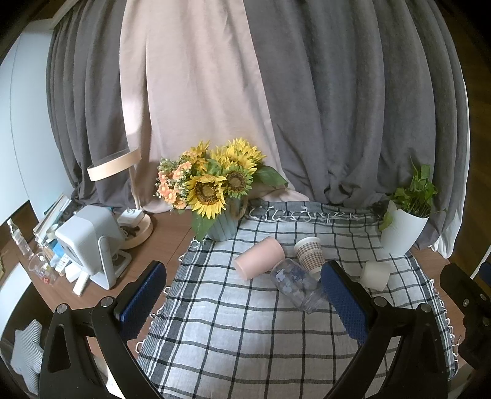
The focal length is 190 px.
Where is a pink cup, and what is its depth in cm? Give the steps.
Pixel: (263, 255)
Edges: (251, 247), (266, 271)
Span in the image = √((266 − 251)² + (271 − 247)²) = 28 px
Actual span ≈ 6.6 cm
Depth = focal length × actual span ÷ span in the image = 190 × 6.6 ÷ 28 = 44.8 cm
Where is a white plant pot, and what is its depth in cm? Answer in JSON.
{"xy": [404, 229], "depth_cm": 36.3}
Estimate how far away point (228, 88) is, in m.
0.438
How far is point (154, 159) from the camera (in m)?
0.662
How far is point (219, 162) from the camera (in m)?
0.411
